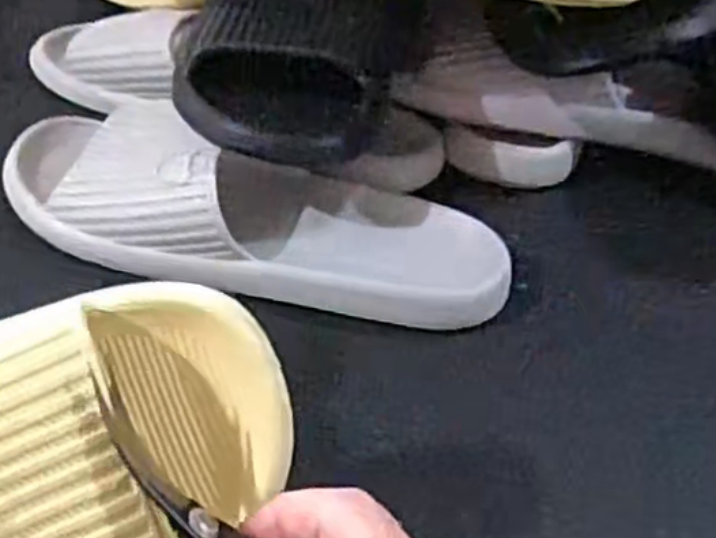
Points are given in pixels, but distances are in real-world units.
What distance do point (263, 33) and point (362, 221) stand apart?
0.382 ft

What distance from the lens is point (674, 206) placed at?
562mm

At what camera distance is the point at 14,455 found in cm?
23.0

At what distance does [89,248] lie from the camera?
47.5 cm

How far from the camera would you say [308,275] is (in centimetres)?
47.5

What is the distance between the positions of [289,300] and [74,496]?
0.786 ft

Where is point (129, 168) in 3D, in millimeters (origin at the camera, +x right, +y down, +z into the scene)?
(-118, -51, 474)

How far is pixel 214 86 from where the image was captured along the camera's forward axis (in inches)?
19.86

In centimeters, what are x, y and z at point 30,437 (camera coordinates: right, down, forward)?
(-8.6, 4.4, 23.4)

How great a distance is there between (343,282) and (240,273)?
5.3 centimetres

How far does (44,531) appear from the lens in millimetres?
232

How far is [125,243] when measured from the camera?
46.8cm

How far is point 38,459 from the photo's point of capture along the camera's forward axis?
23.3 centimetres

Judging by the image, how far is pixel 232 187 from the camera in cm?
50.7

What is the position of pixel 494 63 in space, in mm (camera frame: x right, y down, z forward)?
(78, -119, 578)

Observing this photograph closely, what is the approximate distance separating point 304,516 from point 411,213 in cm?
29.3
